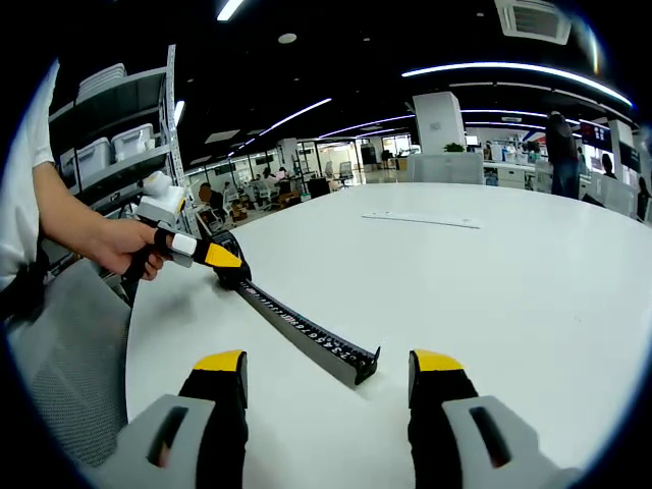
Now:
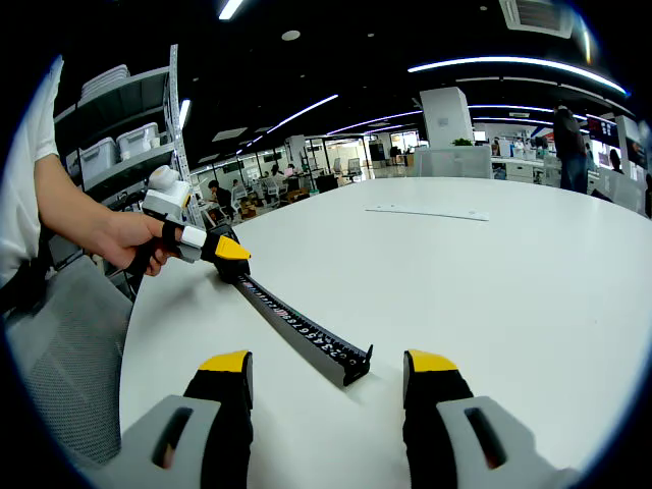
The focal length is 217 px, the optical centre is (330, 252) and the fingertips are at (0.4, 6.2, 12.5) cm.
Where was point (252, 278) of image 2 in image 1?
[254, 284]
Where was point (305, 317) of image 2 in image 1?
[312, 322]
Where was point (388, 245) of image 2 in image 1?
[385, 252]
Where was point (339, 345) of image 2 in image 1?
[348, 348]
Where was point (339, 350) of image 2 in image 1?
[349, 352]
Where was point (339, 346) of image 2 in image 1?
[348, 349]
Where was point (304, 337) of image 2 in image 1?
[313, 342]
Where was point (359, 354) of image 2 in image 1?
[367, 355]
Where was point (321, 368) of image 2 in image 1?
[332, 370]
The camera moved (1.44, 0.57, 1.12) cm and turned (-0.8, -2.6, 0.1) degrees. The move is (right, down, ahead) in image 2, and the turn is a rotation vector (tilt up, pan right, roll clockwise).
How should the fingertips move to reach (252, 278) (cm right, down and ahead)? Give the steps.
Same point in image 1: (254, 284)
Lens distortion: small
Corrected for the turn = (254, 284) rotated by (0.8, 2.6, -0.1) degrees = (265, 281)
Shift in x = 265 - 252 = 13 px
Pixels from centre = 265 - 330 = -65 px
Depth = (focal length * move right - pixels from centre * move ahead) / shift = (217 * 1.44 - (-65) * 1.12) / 13 = (312.48 - (-72.8)) / 13 = 385.28 / 13 = 29.6 cm
Right of the camera ≈ -11.2 cm
Down from the camera ≈ 3.8 cm
Offset = (right, down, depth) - fingertips = (-11.2, 3.8, 29.6) - (0.4, 6.2, 12.5) = (-11.6, -2.4, 17.1) cm
Between the fingers? no
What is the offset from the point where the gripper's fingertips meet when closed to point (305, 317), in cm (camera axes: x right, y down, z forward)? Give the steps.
Same point in image 1: (312, 322)
Lens distortion: small
Corrected for the turn = (312, 322) rotated by (0.8, 2.6, -0.1) degrees = (322, 319)
Shift in x = 322 - 305 = 17 px
Pixels from centre = 322 - 330 = -8 px
Depth = (focal length * move right - pixels from centre * move ahead) / shift = (217 * 1.44 - (-8) * 1.12) / 17 = (312.48 - (-8.96)) / 17 = 321.44 / 17 = 18.9 cm
Right of the camera ≈ -2.3 cm
Down from the camera ≈ 5.9 cm
Offset = (right, down, depth) - fingertips = (-2.3, 5.9, 18.9) - (0.4, 6.2, 12.5) = (-2.7, -0.3, 6.4) cm
Between the fingers? no
